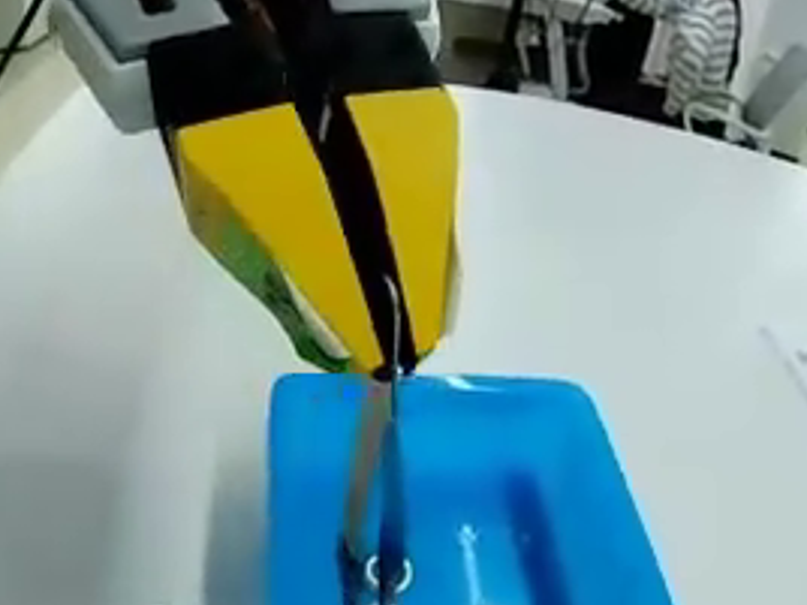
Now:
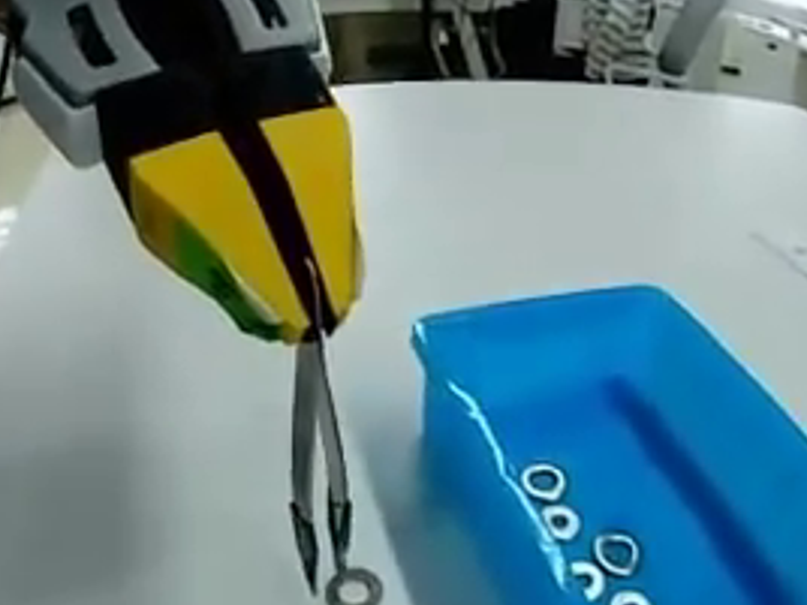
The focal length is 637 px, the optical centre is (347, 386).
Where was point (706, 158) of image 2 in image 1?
[741, 228]
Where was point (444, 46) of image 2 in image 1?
[532, 48]
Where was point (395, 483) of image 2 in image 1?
[236, 533]
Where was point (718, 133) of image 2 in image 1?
[770, 206]
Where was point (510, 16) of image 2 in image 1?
[602, 33]
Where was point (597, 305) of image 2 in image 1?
[503, 395]
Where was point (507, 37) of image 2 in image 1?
[596, 53]
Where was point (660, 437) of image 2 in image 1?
[542, 552]
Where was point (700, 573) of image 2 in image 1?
out of view
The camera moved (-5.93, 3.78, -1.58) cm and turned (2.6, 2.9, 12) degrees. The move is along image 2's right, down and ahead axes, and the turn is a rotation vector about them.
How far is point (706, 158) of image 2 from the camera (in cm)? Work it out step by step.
Match in image 1: (741, 228)
Lens distortion: too large to triangulate
Depth ≈ 56.3 cm
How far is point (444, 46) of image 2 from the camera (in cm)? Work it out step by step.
Match in image 1: (532, 48)
Lens distortion: too large to triangulate
Depth ≈ 219.4 cm
